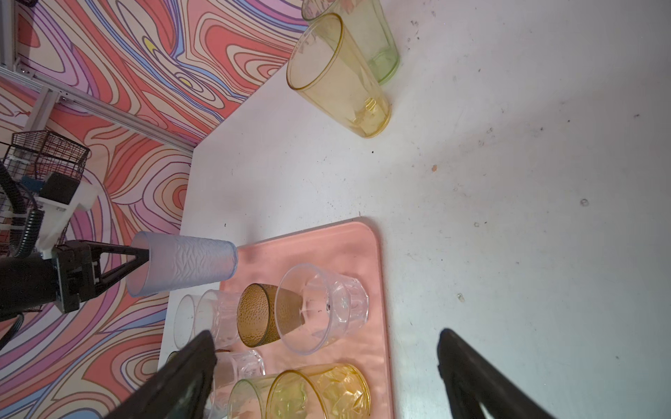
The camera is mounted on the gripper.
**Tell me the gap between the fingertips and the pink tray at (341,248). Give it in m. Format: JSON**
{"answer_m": 0.246}

